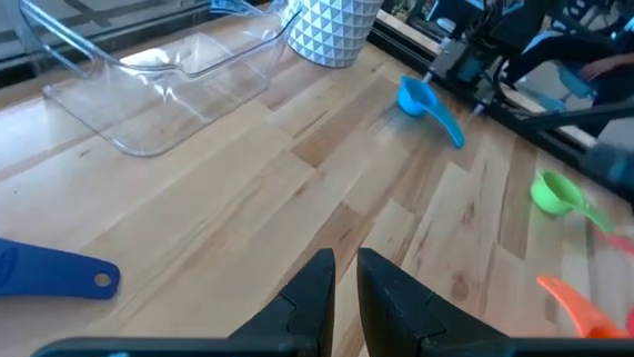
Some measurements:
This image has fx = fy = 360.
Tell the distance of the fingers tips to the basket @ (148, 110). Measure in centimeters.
35.3 cm
